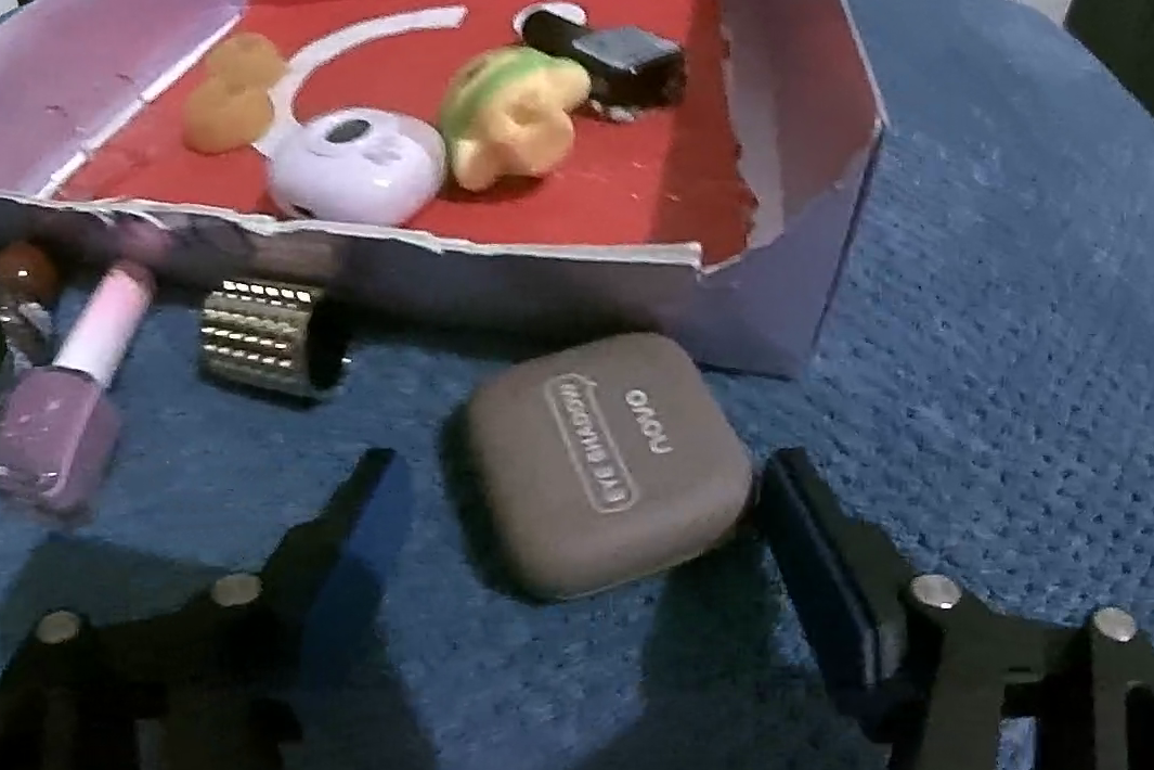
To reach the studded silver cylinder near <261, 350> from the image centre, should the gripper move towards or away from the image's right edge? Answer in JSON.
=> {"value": "away from"}
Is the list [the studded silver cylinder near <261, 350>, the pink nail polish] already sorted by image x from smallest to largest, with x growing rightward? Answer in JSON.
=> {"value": "no"}
